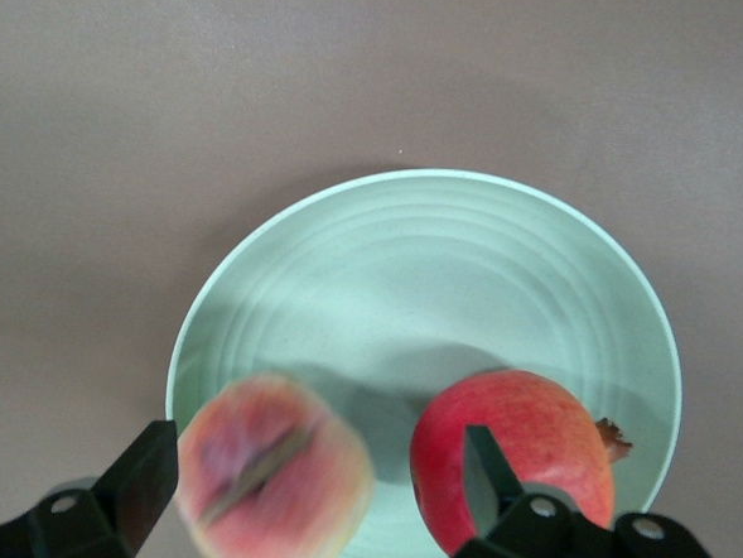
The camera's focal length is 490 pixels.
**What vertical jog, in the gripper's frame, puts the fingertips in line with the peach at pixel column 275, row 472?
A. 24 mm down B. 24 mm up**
A

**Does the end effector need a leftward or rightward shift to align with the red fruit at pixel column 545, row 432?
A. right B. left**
A

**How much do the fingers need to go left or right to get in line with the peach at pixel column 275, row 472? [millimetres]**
20 mm left

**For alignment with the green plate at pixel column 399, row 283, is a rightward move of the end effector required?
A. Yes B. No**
A

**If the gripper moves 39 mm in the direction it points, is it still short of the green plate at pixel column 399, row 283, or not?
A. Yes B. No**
A

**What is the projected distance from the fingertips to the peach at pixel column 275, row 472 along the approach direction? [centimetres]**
1.7 cm

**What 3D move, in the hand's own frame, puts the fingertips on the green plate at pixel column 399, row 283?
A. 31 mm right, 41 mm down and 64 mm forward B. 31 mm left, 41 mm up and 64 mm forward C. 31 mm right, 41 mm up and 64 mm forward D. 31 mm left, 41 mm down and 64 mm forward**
C

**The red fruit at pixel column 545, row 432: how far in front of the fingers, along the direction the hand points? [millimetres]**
5 mm

